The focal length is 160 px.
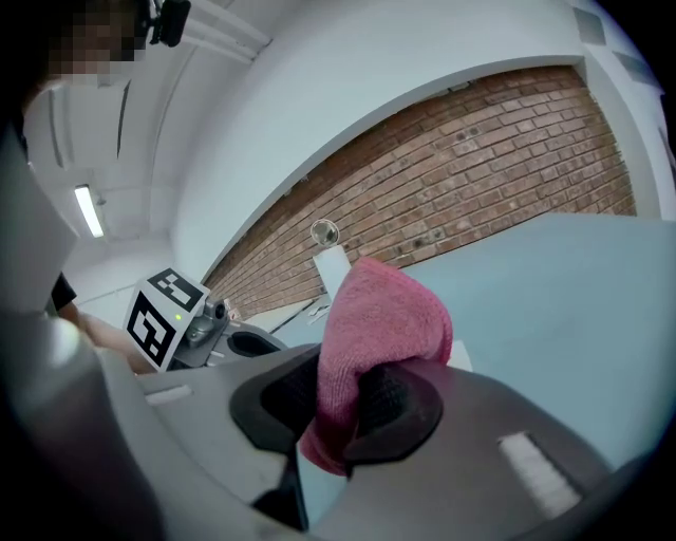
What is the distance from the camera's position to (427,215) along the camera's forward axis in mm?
620

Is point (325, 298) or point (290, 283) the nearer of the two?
point (325, 298)

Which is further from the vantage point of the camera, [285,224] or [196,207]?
[196,207]

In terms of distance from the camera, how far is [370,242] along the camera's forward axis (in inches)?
30.12

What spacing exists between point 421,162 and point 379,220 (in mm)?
321

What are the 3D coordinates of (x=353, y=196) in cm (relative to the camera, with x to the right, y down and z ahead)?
(6.2, -34.7, 74.6)

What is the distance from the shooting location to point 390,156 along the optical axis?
24.47 inches

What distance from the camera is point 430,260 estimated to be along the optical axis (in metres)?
0.622

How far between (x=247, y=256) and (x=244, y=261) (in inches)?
3.37

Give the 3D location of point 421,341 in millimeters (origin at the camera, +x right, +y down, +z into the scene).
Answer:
(45, 42, 78)

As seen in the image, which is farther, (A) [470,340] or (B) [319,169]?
(B) [319,169]

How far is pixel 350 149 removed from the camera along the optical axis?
0.689 metres

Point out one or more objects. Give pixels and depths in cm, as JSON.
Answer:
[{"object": "cloth", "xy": [382, 318], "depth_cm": 8.6}]

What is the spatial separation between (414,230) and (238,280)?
5.239ft

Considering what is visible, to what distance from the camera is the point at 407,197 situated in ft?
2.097

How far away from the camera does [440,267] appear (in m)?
0.488

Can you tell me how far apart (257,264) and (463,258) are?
1336 millimetres

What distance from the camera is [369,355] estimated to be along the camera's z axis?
0.078 m
